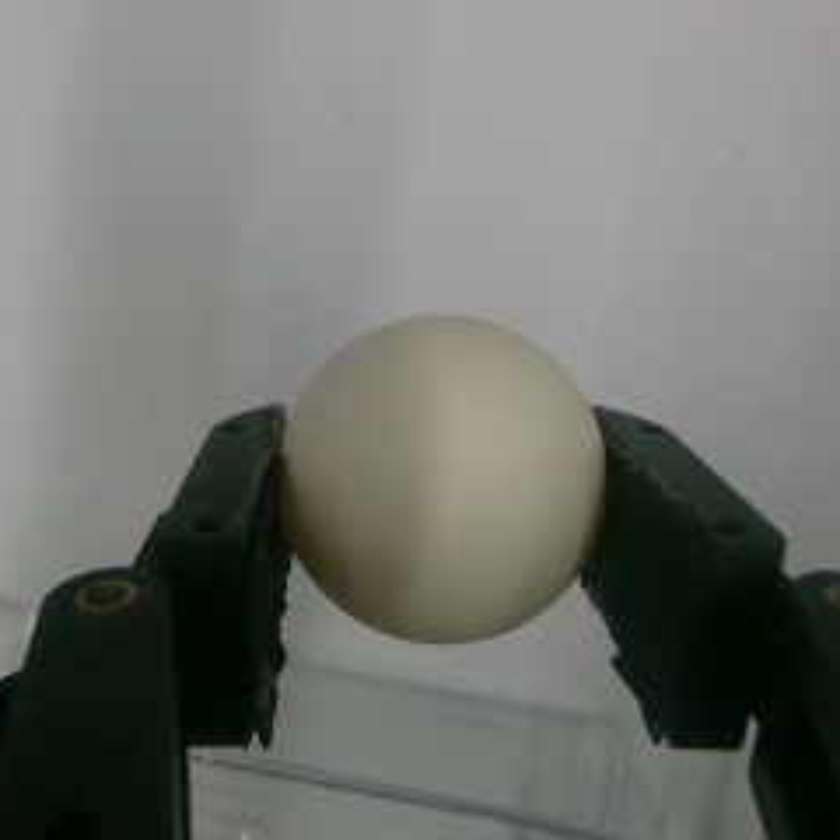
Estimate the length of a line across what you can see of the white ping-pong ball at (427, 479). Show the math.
Physical size ≈ 3.4 cm
Opposite edges: (285, 479), (603, 479)
Apparent size = 603 − 285 = 318 px
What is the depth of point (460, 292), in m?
0.259
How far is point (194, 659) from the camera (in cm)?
7.0
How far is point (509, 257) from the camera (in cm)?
25.4
